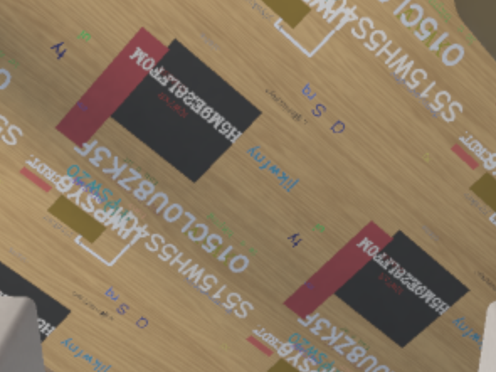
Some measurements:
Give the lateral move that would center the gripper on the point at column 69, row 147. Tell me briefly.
13.8 cm to the left, more or less.
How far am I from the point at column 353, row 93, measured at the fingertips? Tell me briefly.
It's 38.3 cm.
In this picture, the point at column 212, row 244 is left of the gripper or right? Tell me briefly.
The answer is left.
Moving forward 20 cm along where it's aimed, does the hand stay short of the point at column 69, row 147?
yes
